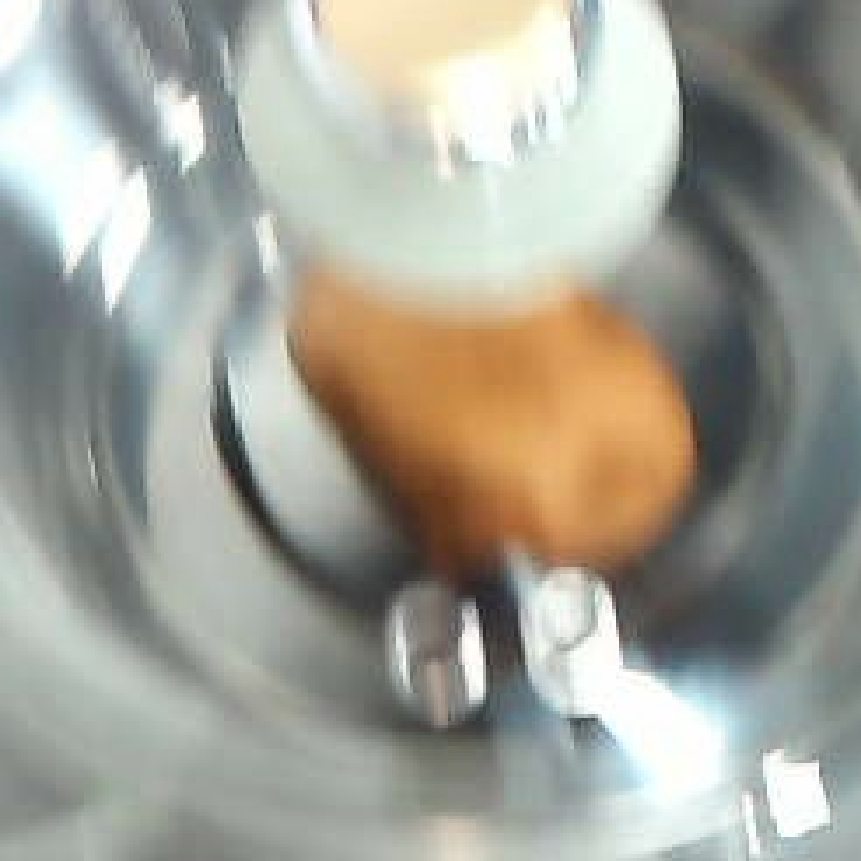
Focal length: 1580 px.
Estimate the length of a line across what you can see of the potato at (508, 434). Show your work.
Actual size ~ 8.1 cm
Edge pixels: (328, 418), (694, 451)
Size in the image = sqrt((694 - 328)**2 + (451 - 418)**2) = 367 px
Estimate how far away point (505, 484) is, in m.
0.32
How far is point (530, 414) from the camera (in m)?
0.31
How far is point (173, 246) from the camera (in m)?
0.36
